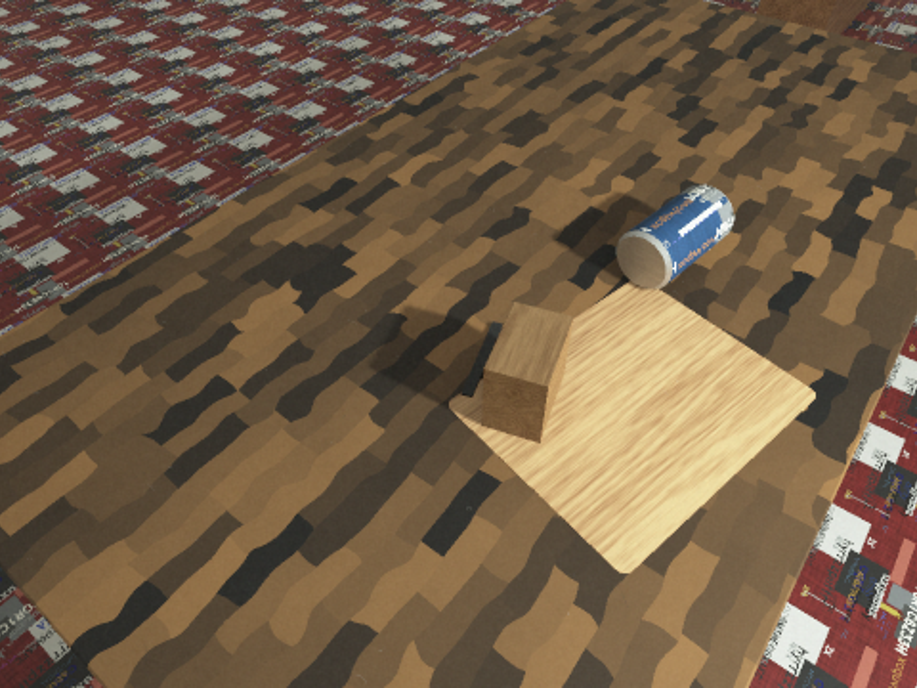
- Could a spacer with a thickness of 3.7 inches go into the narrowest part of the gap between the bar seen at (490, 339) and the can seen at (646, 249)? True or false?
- True
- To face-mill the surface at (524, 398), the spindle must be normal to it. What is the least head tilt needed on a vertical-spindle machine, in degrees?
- About 90°
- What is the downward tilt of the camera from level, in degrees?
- About 47°
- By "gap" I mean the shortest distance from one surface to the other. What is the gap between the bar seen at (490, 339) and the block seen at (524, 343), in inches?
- About 0.7 inches
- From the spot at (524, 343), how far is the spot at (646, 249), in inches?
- About 7.8 inches
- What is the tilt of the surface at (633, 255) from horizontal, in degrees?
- About 90°
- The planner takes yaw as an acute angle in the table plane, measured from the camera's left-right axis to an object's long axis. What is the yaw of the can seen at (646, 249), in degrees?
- About 44°
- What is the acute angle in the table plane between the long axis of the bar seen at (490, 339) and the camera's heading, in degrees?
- About 20°
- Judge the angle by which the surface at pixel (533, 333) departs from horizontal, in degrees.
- About 0°
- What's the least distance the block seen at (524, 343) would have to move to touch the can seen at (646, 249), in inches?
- About 5.7 inches
